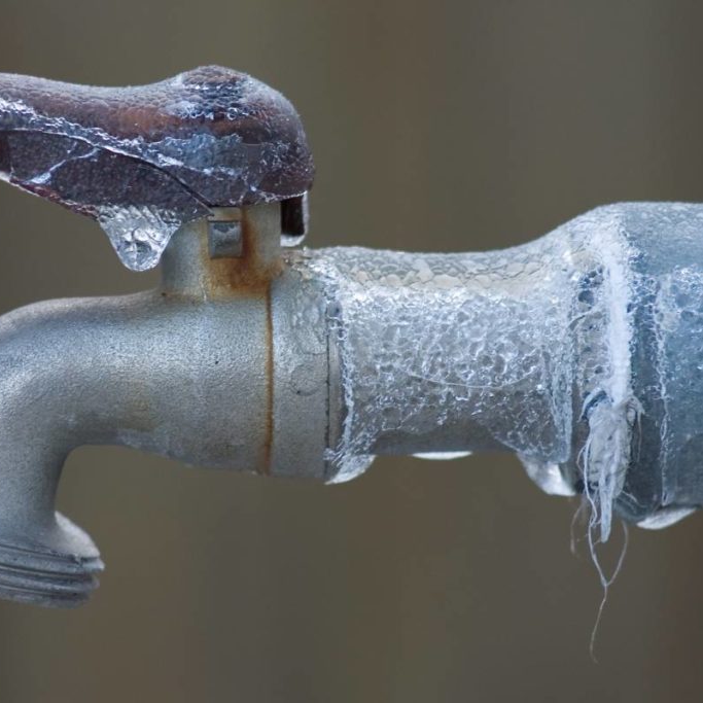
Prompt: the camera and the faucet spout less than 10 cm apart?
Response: No.

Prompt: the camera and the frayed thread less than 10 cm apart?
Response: No.

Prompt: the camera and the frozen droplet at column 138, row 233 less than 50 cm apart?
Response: Yes.

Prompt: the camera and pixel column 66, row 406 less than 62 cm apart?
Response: Yes.

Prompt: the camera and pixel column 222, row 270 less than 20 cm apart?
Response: No.

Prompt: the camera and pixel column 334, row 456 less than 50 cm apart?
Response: Yes.

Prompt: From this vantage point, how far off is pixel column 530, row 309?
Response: About 25.5 cm.

